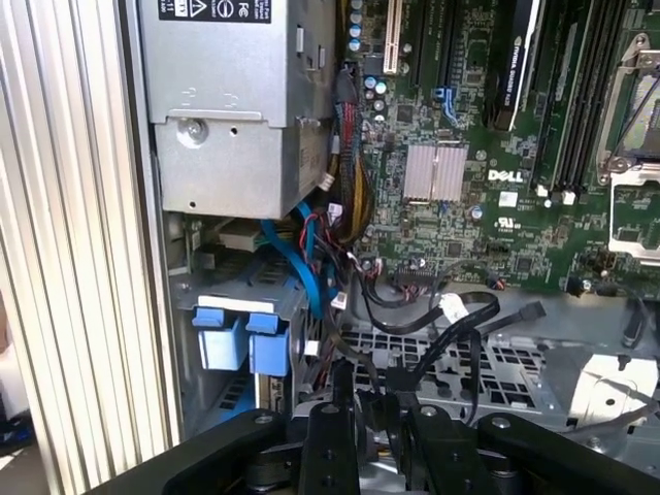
The surface at (140, 312) appears at a camera distance of 43 cm.
The z-distance from the camera to the surface at (358, 188) is 25 cm.
The camera sees the surface at (548, 294) at a depth of 35 cm.
The picture puts the surface at (208, 102) at a depth of 18 cm.
As the crow flies, the surface at (173, 303) to the surface at (208, 102) is 11 cm.
Weighing the surface at (355, 25) against the surface at (587, 315) for camera distance, the nearer is the surface at (355, 25).
